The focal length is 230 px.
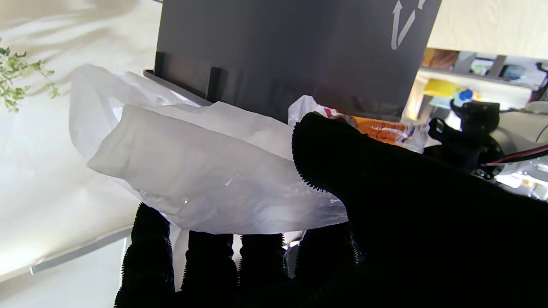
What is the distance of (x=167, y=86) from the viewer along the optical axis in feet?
0.546

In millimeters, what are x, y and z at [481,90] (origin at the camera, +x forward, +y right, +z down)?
(1428, 1339, -405)

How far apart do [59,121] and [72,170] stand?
3.71 inches

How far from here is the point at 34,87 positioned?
38.3cm

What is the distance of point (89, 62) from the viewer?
16.75 inches

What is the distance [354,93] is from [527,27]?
63.2 centimetres

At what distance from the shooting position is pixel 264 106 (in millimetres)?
129

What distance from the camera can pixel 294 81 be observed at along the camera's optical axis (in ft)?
0.432

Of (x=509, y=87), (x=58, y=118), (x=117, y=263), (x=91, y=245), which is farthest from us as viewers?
(x=509, y=87)

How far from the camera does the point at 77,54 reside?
411 millimetres

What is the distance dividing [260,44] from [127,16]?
0.471 meters

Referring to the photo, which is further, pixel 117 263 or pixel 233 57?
pixel 117 263

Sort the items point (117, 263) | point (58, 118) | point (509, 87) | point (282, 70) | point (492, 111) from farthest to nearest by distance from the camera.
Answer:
point (509, 87)
point (117, 263)
point (58, 118)
point (492, 111)
point (282, 70)

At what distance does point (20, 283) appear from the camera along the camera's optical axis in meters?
0.501

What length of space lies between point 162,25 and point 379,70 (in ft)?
0.562

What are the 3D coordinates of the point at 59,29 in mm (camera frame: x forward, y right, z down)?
(387, -346, -212)

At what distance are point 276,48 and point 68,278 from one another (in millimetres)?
762

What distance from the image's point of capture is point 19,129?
1.256 feet

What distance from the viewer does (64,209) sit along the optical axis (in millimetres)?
451

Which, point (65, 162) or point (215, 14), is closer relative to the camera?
point (215, 14)

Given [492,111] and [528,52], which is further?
[528,52]

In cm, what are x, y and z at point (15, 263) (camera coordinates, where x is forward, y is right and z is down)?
(45.8, -50.2, 21.7)

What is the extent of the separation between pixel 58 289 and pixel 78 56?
0.566 meters
